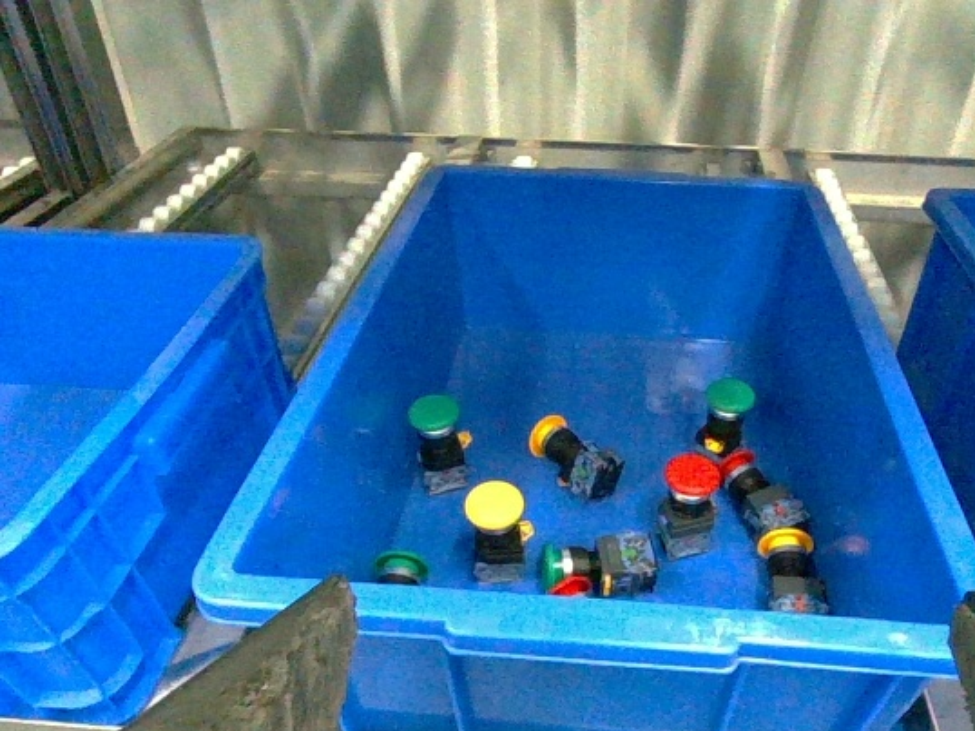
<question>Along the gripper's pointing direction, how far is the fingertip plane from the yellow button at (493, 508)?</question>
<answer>32.0 cm</answer>
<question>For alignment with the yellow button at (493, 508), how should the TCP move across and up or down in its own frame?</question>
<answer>Left: 6.5 cm, down: 20.8 cm</answer>
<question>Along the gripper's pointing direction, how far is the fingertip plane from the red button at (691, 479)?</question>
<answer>34.8 cm</answer>
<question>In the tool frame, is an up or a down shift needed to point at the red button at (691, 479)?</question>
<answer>Down</answer>
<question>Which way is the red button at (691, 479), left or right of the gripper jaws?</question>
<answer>Right</answer>
